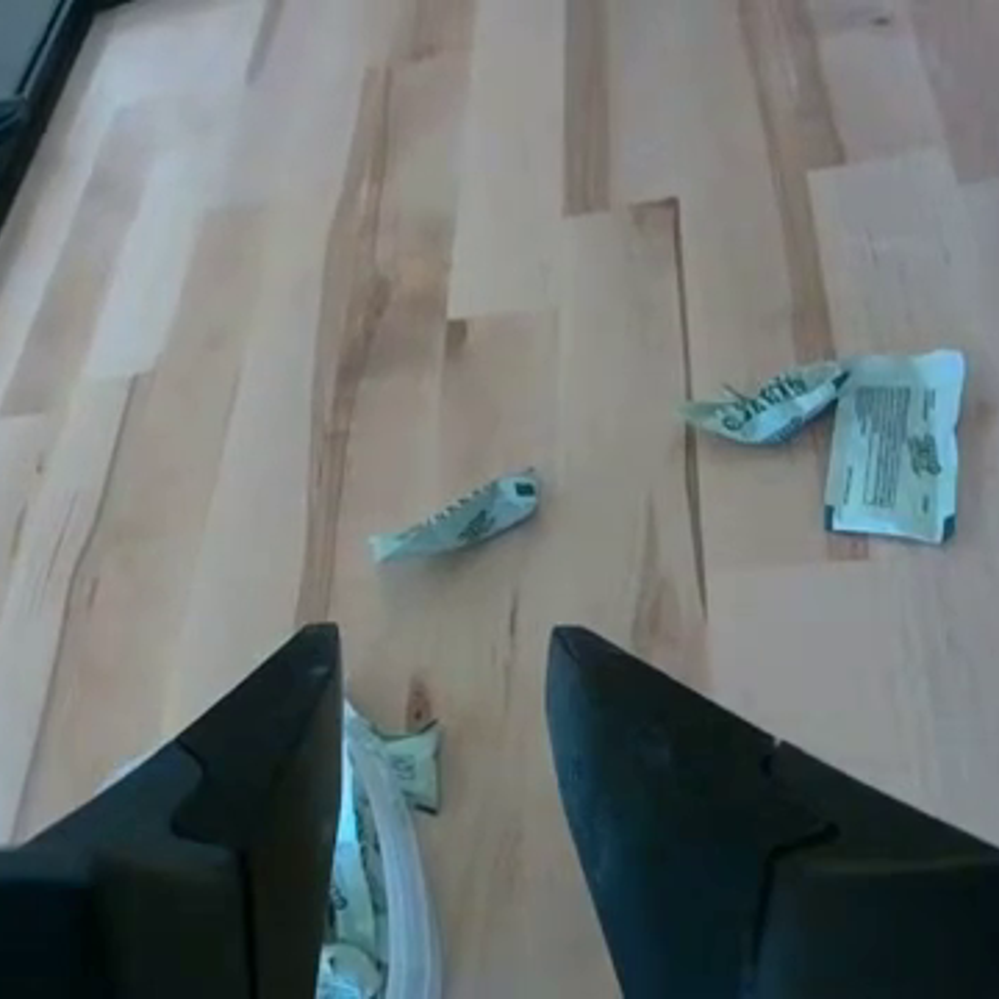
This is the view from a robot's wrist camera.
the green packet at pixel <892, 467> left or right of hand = right
